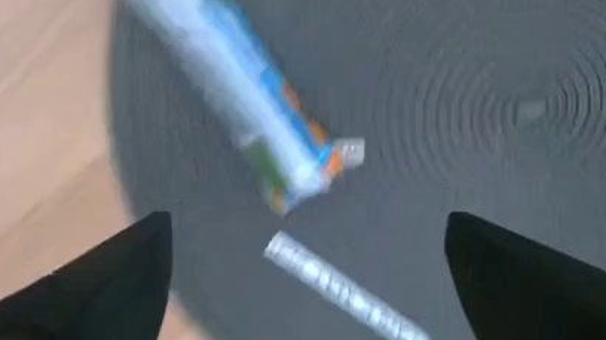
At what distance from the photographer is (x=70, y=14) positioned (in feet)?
0.641

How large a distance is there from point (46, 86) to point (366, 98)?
14.3 cm

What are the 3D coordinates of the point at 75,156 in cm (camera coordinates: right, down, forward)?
(-10.5, -0.6, 21.1)

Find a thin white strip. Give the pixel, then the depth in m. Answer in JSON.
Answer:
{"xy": [346, 293], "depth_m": 0.241}

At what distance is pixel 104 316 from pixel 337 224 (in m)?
0.164

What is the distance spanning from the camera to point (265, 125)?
0.189m

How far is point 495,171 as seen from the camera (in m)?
0.234

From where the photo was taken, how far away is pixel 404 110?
221 mm

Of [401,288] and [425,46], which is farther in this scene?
[401,288]

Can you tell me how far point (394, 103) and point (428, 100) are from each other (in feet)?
0.051

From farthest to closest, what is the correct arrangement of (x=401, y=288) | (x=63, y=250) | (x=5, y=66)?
(x=401, y=288) > (x=63, y=250) > (x=5, y=66)

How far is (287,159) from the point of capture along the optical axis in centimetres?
19.7

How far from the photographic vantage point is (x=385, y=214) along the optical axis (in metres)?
0.233

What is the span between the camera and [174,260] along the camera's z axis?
226mm

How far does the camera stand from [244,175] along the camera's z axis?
0.220 metres

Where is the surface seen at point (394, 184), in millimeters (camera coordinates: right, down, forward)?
(42, 7, 230)

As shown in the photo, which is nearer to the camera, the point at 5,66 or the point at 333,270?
the point at 5,66

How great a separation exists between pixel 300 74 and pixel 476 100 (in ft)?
0.265
